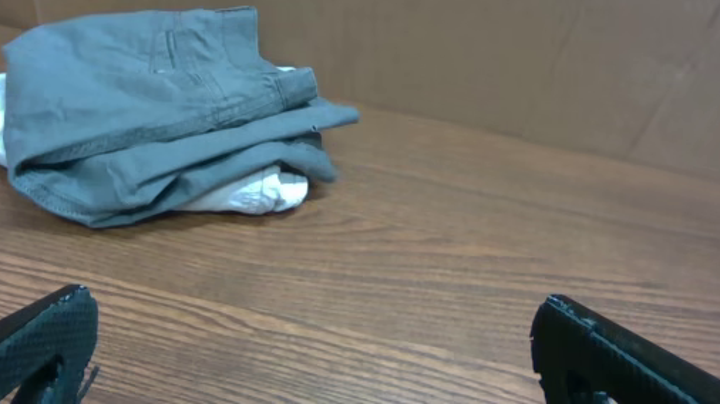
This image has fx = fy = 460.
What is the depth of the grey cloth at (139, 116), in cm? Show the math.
Real size ≈ 25.6 cm
Edge pixels: (5, 132), (317, 95)
Size in pixels = sqrt((317 - 5)^2 + (132 - 95)^2) = 314 px
Distance from the camera = focal length * real size / size in pixels = 460 * 25.6 / 314 = 37.5 cm
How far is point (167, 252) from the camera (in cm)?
33.1
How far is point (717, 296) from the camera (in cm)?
39.7
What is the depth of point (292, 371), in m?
0.267
